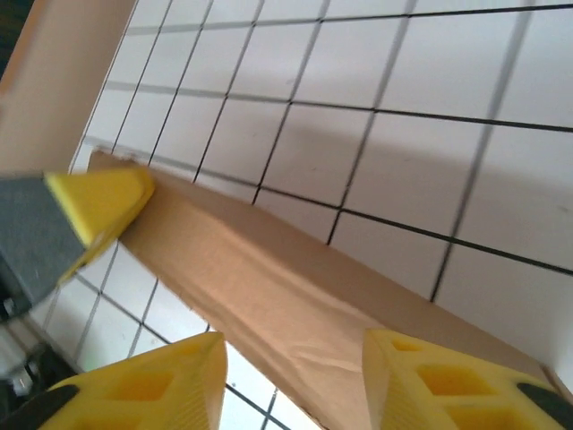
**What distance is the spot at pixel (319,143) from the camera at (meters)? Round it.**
0.36 meters.

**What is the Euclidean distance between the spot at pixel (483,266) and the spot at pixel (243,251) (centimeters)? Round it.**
19 centimeters.

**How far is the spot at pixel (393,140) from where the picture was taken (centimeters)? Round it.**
32 centimeters.

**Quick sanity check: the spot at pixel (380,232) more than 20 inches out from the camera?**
No.

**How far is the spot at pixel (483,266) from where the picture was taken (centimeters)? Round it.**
26 centimeters.

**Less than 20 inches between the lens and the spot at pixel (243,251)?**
Yes.

